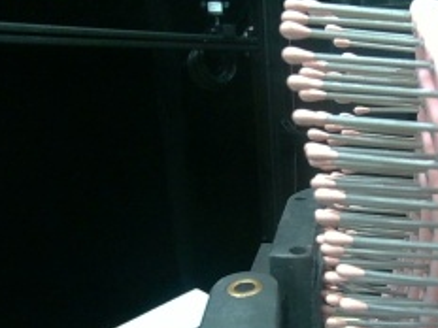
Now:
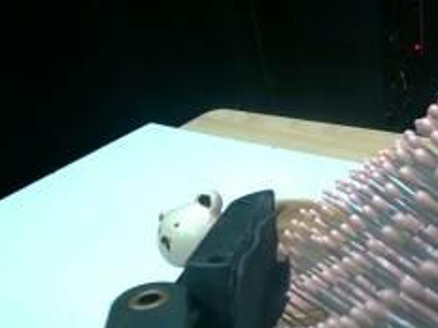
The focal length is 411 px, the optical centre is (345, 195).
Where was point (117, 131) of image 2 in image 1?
[154, 258]
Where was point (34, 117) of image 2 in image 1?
[87, 242]
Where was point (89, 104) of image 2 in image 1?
[137, 233]
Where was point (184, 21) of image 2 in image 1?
[235, 168]
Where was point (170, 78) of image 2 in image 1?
[212, 214]
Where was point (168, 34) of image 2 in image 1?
[219, 178]
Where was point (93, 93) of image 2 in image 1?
[143, 223]
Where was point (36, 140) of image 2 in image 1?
[82, 262]
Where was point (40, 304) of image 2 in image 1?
out of view
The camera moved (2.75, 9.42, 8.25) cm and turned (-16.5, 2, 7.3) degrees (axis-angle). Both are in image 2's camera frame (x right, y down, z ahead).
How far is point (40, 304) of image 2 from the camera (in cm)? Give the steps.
Match in image 1: out of view, so can't triangulate
Depth ≈ 26.5 cm
